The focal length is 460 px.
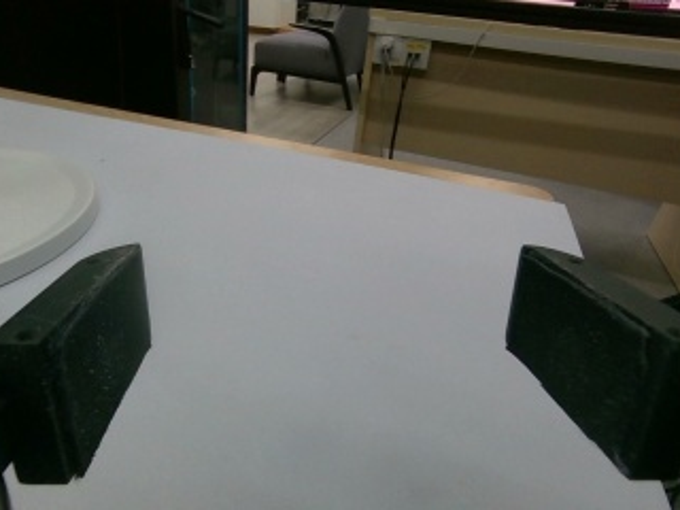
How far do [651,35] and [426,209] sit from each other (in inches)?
51.38

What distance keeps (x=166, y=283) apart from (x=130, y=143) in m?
0.232

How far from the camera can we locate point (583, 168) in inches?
55.43

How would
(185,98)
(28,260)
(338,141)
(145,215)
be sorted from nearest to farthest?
(28,260), (145,215), (185,98), (338,141)

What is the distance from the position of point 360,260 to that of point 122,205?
17.1 centimetres

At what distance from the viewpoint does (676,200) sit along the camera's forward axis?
1.373 metres

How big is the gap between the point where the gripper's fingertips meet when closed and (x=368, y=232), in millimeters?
202

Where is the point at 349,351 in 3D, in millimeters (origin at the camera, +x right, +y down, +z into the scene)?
(4, 44, 213)

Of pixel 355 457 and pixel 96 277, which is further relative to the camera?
pixel 355 457

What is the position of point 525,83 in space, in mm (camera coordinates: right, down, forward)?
(524, -486, 1351)

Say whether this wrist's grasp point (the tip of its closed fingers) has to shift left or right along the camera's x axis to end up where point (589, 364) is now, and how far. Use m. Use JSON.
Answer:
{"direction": "right", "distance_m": 0.044}

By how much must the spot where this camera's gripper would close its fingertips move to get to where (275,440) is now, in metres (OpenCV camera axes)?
(-0.024, 0.062, 0.056)

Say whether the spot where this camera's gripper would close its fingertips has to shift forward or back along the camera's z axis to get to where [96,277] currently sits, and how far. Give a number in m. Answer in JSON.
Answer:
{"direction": "back", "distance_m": 0.035}

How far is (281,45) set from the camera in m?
3.066

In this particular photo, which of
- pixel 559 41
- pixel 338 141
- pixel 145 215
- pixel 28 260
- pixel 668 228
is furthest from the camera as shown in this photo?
pixel 338 141

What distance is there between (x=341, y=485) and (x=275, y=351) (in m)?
0.068

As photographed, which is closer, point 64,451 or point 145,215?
point 64,451

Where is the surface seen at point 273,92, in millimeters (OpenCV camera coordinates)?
(-525, -1264, 3550)

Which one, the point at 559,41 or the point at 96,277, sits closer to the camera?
the point at 96,277

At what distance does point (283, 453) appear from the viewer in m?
0.164

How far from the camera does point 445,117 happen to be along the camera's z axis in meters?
1.455

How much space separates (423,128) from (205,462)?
1445mm

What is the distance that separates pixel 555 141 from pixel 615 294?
1475 millimetres

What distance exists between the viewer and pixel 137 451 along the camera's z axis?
0.515ft

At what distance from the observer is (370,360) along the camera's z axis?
0.210 meters

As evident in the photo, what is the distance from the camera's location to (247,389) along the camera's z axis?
0.612 ft

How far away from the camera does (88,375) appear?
0.070 m
